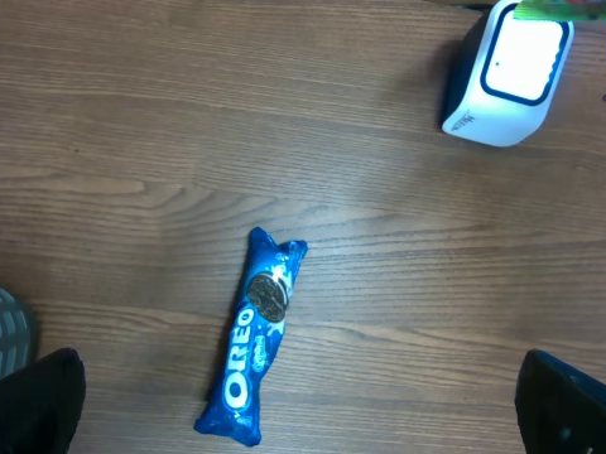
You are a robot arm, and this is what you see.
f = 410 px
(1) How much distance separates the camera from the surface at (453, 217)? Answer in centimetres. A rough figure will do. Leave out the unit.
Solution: 45
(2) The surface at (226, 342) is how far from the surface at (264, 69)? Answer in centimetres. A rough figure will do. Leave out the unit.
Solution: 29
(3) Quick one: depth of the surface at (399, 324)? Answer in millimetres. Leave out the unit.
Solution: 433
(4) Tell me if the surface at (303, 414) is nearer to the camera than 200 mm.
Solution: No
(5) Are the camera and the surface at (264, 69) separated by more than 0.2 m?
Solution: Yes
